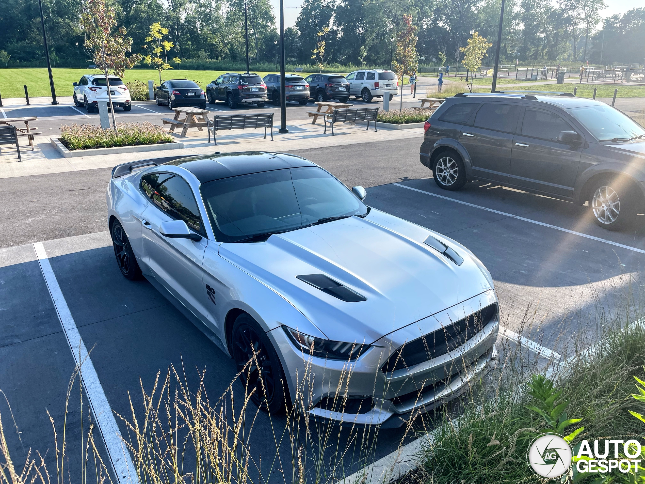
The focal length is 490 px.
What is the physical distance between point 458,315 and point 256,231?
1.89m

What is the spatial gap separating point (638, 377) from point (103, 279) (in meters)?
5.68

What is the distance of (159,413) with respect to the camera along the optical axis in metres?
3.74

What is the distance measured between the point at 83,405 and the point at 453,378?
9.17 ft

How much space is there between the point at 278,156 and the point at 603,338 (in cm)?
362

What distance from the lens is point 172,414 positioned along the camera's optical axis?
3.74 metres

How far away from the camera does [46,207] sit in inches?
360

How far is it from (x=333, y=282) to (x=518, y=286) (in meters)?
3.24

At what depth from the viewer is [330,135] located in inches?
703

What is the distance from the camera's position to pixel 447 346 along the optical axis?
3328mm

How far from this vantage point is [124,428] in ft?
12.0

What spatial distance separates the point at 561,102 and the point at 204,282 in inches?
285

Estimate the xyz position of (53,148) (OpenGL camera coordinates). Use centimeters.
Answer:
(-838, 292, -1529)

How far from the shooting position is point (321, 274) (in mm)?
3646

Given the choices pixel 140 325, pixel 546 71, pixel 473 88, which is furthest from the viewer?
pixel 546 71

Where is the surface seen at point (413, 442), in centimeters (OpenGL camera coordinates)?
(63, -138, -339)

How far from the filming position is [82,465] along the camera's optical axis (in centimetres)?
312

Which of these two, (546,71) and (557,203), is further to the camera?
(546,71)

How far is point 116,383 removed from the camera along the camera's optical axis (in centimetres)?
412

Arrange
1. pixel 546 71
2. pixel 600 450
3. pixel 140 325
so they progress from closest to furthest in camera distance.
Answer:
pixel 600 450
pixel 140 325
pixel 546 71

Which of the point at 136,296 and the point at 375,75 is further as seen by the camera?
the point at 375,75

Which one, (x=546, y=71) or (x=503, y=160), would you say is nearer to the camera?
(x=503, y=160)

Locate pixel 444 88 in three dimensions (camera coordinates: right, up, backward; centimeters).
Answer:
(964, 1219, -3891)
